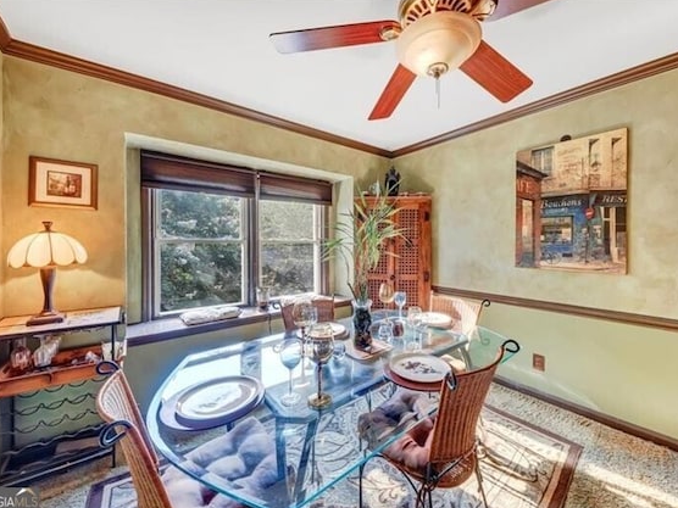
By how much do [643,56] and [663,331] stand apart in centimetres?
182

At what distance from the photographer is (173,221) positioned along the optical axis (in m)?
2.79

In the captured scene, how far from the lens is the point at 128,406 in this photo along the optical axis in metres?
1.28

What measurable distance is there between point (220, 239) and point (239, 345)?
4.25 ft

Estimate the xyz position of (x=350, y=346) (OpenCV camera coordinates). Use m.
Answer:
(0.08, 0.57, 1.92)

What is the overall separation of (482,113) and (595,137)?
3.00 ft

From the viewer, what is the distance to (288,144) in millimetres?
3044

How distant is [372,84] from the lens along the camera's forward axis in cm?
228

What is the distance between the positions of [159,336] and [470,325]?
2.34 metres

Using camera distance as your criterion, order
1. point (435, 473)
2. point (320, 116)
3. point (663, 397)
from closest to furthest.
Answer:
point (435, 473) → point (663, 397) → point (320, 116)

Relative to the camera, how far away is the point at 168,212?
2764 mm

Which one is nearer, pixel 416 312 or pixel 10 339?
pixel 10 339

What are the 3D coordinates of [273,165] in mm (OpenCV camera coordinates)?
(-628, -868, 3065)

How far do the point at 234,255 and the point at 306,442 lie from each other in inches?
86.9

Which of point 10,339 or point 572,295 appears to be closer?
point 10,339

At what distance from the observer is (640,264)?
207cm

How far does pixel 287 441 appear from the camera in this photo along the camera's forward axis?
50.5 inches

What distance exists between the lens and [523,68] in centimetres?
204

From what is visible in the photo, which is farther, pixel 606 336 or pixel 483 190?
pixel 483 190

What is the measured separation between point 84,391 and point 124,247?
3.21ft

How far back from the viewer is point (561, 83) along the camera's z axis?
7.38 ft

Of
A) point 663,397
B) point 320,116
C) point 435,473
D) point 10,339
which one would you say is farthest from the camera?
point 320,116

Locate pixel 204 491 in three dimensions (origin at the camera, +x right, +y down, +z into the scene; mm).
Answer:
(-515, 916, 1223)
